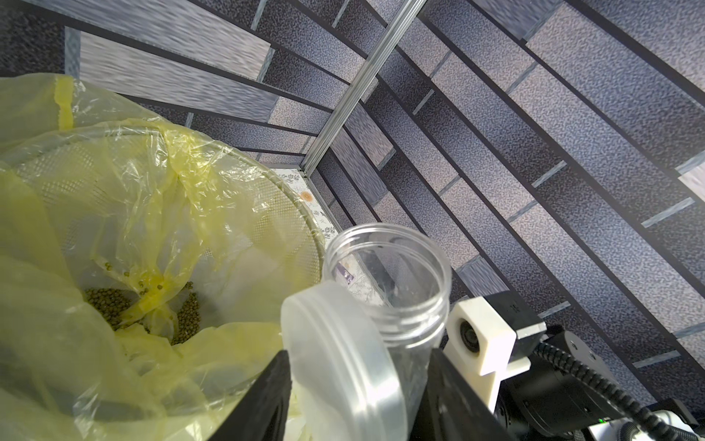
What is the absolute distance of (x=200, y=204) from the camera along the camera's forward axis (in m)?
0.269

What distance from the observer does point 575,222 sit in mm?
515

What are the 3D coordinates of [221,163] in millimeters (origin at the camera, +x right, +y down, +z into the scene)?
(-145, -56, 268)

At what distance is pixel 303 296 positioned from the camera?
9.4 cm

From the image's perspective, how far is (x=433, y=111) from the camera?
646 millimetres

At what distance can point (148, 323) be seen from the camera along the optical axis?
0.948 feet

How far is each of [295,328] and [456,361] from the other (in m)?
0.124

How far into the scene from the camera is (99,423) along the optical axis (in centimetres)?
11.0

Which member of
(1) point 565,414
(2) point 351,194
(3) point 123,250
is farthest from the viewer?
(2) point 351,194

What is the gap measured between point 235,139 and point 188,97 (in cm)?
15.5

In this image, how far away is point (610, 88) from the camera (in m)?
0.461

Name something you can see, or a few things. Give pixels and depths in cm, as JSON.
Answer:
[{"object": "mung beans", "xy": [110, 305], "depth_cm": 27.7}]

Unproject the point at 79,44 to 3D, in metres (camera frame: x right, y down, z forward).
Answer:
(-0.398, -0.235, 0.356)

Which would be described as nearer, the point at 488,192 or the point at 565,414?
the point at 565,414

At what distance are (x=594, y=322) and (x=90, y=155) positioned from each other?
81.6 cm

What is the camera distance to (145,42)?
1.305ft

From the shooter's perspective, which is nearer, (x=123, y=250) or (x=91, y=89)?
(x=91, y=89)

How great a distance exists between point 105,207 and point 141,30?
1.074 ft
